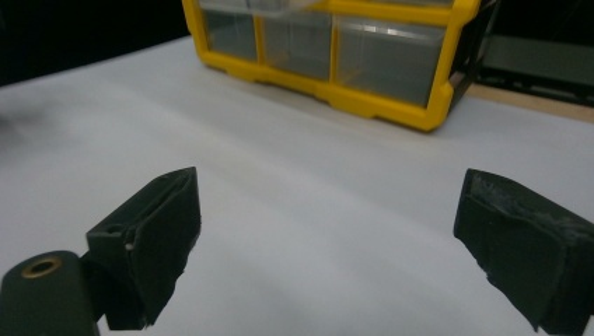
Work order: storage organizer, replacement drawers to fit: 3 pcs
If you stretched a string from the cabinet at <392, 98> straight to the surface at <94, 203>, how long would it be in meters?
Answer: 0.308 m
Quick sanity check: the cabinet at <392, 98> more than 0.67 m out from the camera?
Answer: No
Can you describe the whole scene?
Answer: Two dark gripper fingers reach in from the lower left and right over a white surface. Behind them stands a yellow-framed organizer with see-through drawers, and the background is mostly dark.
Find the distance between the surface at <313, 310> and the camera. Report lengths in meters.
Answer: 0.180 m
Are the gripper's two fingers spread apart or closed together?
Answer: The gripper's fingers are spread apart.
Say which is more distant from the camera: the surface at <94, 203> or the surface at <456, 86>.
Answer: The surface at <456, 86>
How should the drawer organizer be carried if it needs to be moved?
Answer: Keep it level and hold it by its sturdy frame so the drawers don't slide out.
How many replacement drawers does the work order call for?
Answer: 3 pcs
